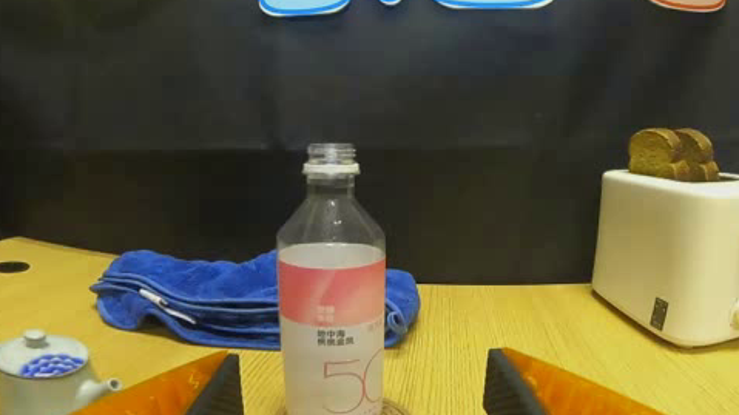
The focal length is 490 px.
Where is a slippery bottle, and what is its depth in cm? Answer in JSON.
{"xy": [329, 239], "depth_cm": 24.4}
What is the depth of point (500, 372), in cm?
12.7
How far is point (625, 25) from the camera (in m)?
0.532
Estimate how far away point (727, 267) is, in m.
0.310
